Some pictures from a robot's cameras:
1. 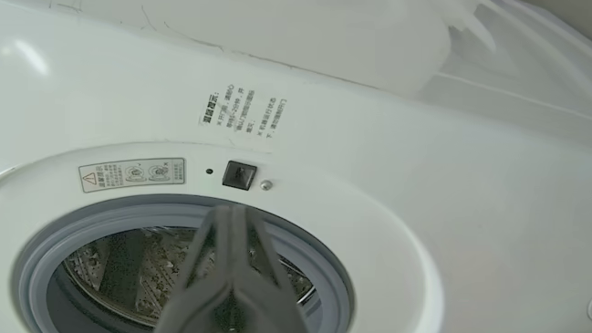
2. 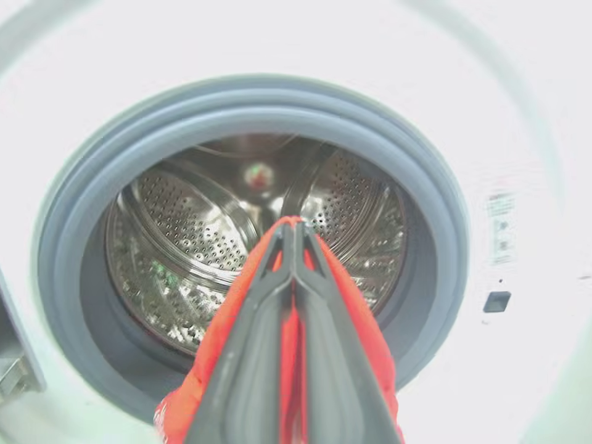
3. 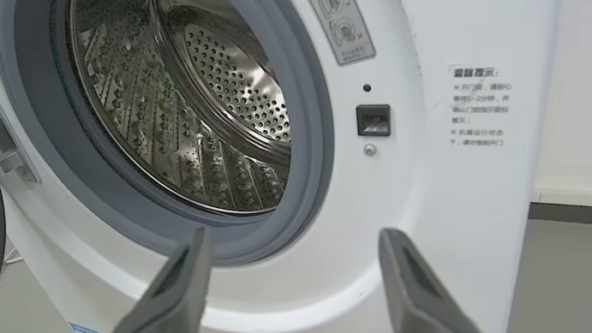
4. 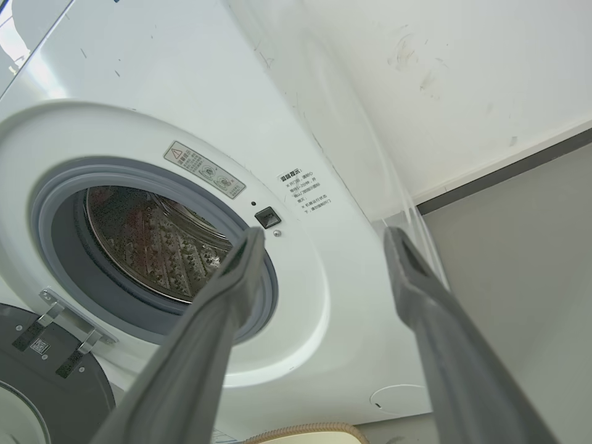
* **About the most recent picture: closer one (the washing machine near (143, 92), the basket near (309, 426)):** The washing machine.
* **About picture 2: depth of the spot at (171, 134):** 0.180 meters.
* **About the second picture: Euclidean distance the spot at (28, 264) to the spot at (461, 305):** 0.344 meters.
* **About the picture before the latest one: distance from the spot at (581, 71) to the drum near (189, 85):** 0.688 meters.
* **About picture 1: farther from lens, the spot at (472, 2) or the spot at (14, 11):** The spot at (472, 2).
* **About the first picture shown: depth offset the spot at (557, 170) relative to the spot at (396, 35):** -0.051 meters.
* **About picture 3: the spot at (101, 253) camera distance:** 0.519 meters.
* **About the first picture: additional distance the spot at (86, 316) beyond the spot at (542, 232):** 0.141 meters.
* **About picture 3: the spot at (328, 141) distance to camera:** 0.317 meters.
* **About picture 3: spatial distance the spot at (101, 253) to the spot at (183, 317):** 0.497 meters.
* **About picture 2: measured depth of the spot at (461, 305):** 0.270 meters.
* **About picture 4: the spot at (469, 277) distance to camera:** 0.682 meters.
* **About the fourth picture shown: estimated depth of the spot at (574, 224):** 0.602 meters.
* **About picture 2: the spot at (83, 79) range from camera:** 0.166 meters.
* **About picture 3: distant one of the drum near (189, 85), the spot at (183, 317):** The drum near (189, 85).
